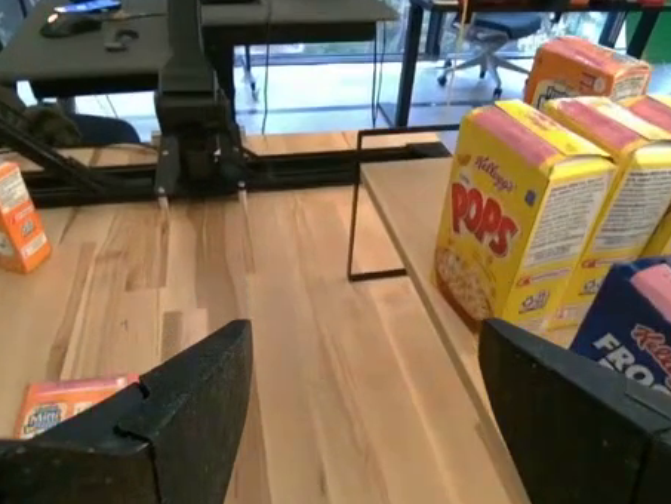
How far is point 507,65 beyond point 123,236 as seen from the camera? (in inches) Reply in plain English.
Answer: Something like 105.0 inches.
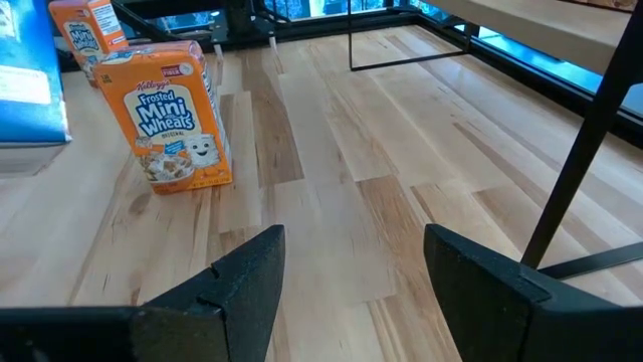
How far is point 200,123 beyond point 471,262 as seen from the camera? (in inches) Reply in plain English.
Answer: Something like 7.8 inches.
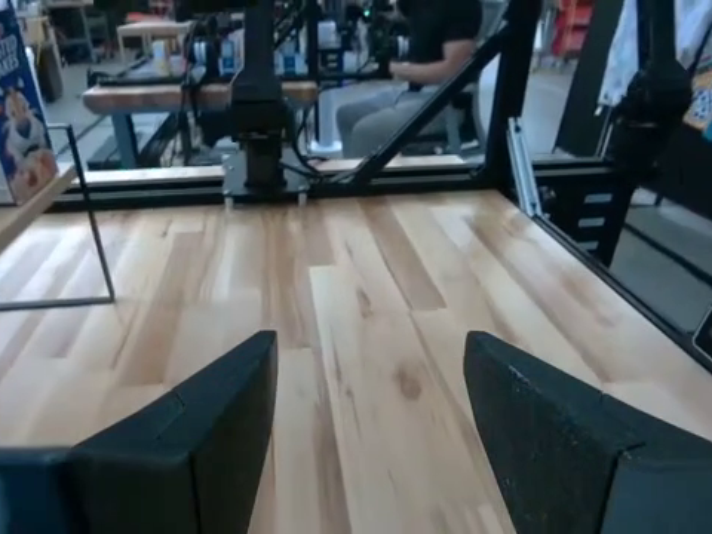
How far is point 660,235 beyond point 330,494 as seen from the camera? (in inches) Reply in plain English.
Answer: Something like 94.5 inches.
